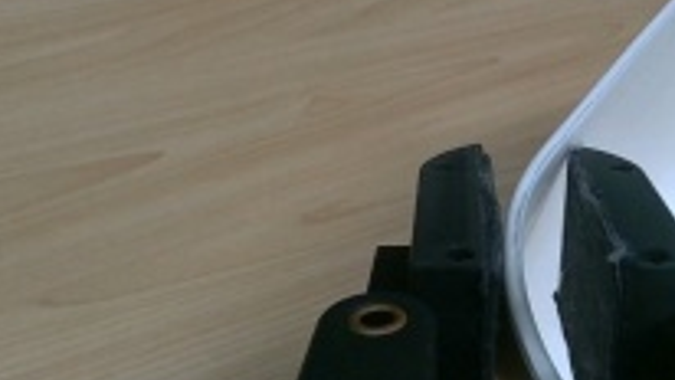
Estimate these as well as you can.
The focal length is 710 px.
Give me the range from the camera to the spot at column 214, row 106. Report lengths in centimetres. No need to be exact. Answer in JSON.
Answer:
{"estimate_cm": 32}
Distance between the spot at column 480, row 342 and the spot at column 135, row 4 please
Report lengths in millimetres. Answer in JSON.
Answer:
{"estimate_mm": 322}
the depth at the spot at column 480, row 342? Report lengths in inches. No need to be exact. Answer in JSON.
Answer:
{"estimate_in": 3}
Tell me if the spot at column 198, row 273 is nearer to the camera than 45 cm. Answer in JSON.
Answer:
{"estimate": true}
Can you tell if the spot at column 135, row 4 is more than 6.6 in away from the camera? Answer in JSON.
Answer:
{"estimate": true}
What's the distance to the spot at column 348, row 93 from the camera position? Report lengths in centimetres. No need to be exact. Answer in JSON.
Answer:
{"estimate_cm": 33}
